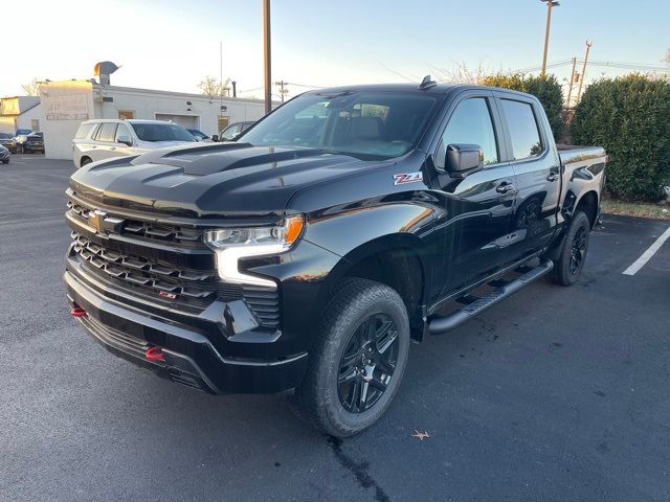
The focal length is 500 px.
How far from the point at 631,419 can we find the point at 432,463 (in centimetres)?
140

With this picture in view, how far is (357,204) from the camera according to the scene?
8.41ft

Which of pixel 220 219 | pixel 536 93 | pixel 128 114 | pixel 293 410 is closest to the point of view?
pixel 220 219

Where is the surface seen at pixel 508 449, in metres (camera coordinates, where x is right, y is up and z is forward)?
(0.96, -1.10, 2.78)

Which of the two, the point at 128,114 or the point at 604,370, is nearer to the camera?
the point at 604,370

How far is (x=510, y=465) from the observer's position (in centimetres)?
264

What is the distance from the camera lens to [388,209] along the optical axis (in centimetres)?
274

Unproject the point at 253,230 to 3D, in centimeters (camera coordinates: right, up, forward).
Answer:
(-36, 9, 224)

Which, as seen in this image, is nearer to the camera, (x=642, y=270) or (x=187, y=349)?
(x=187, y=349)

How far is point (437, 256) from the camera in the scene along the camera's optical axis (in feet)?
10.4

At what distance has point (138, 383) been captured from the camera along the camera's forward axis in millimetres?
3357

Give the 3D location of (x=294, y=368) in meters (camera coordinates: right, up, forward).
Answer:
(-0.19, -0.55, 2.36)

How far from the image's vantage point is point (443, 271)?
10.8 ft

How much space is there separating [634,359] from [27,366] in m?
4.53

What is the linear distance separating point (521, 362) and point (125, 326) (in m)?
2.85

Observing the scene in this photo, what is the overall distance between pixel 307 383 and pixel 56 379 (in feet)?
6.43

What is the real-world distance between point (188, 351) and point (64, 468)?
99cm

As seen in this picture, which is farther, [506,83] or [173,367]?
[506,83]

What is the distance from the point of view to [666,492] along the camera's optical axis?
248 cm

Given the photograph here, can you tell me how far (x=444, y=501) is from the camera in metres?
2.38

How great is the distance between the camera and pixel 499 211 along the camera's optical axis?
377cm

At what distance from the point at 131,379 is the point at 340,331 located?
1.72 m

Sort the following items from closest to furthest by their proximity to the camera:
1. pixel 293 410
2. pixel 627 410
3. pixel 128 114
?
pixel 293 410, pixel 627 410, pixel 128 114
